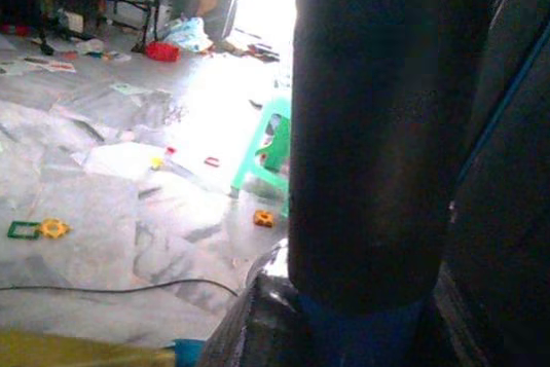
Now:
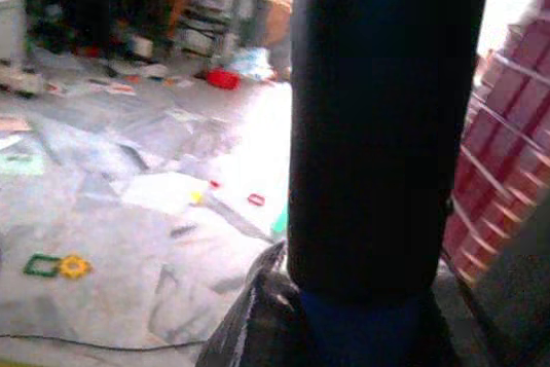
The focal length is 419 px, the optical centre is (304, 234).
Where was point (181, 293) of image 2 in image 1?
[157, 244]
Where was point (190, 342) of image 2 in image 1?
[173, 282]
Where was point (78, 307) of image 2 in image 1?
[66, 262]
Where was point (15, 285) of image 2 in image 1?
[3, 247]
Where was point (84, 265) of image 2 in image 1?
[63, 227]
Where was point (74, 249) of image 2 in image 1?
[50, 214]
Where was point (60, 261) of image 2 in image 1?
[39, 225]
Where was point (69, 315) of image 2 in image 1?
[59, 268]
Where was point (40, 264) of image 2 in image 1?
[22, 229]
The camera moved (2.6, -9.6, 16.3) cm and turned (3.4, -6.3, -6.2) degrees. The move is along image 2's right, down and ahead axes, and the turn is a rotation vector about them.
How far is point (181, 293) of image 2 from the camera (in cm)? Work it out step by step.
In image 1: (157, 244)
Lens distortion: small
Without the rotation = (157, 244) rotated by (-3.4, 6.3, 6.2) degrees = (205, 255)
Parallax in y = 255 - 293 = -38 px
Pixels from centre = 255 - 234 = 21 px
Depth = (focal length * move down - pixels from centre * move ahead) / parallax = (419 * (-9.6) - 21 * 16.3) / (-38) = (-4022.4 - 342.3) / (-38) = -4364.7 / (-38) = 114.9 cm
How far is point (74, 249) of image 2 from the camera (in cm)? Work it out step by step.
In image 1: (50, 214)
Lens distortion: small
Without the rotation = (50, 214) rotated by (-3.4, 6.3, 6.2) degrees = (112, 216)
Parallax in x = 112 - 74 = 38 px
Pixels from centre = 112 - 304 = -192 px
Depth = (focal length * move right - pixels from centre * move ahead) / parallax = (419 * 2.6 - (-192) * 16.3) / 38 = (1089.4 - (-3129.6)) / 38 = 4219 / 38 = 111.0 cm
